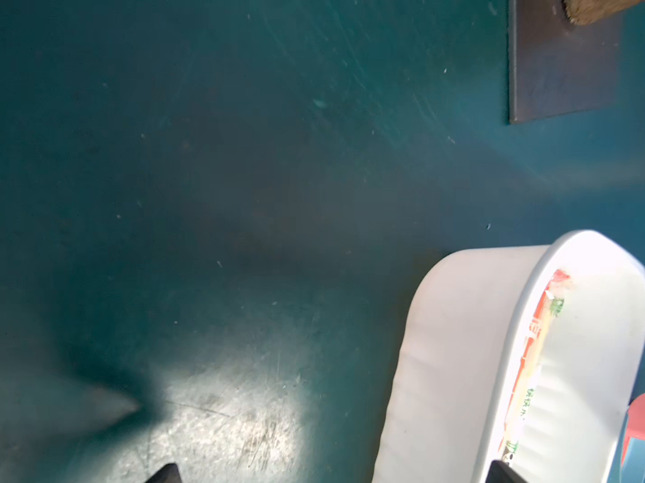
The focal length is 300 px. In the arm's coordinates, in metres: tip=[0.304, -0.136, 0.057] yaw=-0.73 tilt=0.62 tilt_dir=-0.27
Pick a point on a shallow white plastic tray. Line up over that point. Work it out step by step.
Shallow white plastic tray: pixel (480, 291)
Where the gripper would land: (282, 391)
Gap right in the image: about 0.066 m
Gap up in the image: about 0.042 m
Image right, in the arm's axes = (cos(yaw), sin(yaw)) = (cos(-0.73), sin(-0.73)) = (0.745, -0.667)
Image up, in the arm's axes = (-sin(yaw), cos(yaw)) = (0.667, 0.745)
Move = gap right * image right + gap up * image up = 0.066 * (0.745, -0.667) + 0.042 * (0.667, 0.745) = (0.077, -0.013) m
New position = tip + move = (0.304, -0.136) + (0.077, -0.013) = (0.381, -0.149) m
Length of the move = sqrt(0.077^2 + (-0.013)^2) = 0.078 m
Lined up already (within 0.02 m)? 0.078 >= 0.02, so no
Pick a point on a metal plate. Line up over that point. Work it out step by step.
Metal plate: pixel (564, 57)
Where the gripper would land: (282, 391)
Gap right in the image: about 0.194 m
Gap up in the image: about 0.161 m
Image right, in the arm's axes = (cos(yaw), sin(yaw)) = (cos(-0.73), sin(-0.73)) = (0.745, -0.667)
Image up, in the arm's axes = (-sin(yaw), cos(yaw)) = (0.667, 0.745)
Move = gap right * image right + gap up * image up = 0.194 * (0.745, -0.667) + 0.161 * (0.667, 0.745) = (0.252, -0.009) m
New position = tip + move = (0.304, -0.136) + (0.252, -0.009) = (0.556, -0.145) m
Length of the move = sqrt(0.252^2 + (-0.009)^2) = 0.252 m
Lined up already (within 0.02 m)? 0.252 >= 0.02, so no
